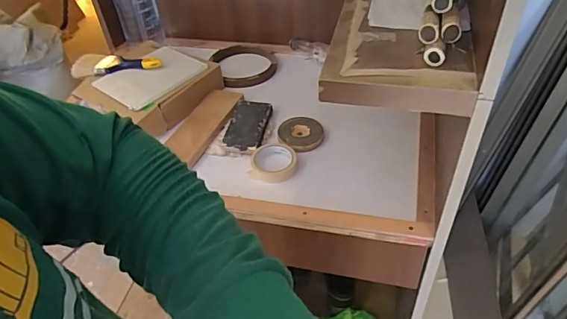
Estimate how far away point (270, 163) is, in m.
0.882
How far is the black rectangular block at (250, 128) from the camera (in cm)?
97.9
